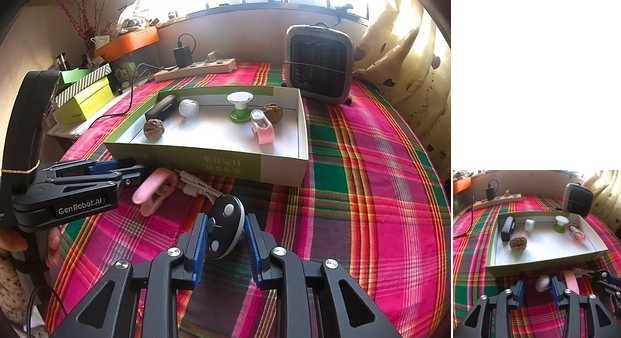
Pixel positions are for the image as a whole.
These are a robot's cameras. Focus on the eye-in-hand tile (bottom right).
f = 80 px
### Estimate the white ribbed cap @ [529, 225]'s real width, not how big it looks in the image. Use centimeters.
2.0

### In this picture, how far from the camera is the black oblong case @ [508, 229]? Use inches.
6.1

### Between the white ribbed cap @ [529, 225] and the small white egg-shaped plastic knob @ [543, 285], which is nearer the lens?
small white egg-shaped plastic knob

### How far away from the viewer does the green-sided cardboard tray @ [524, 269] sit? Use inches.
4.5

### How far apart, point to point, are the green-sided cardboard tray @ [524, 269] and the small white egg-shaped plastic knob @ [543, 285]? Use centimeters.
3.4

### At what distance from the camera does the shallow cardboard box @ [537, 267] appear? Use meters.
0.120

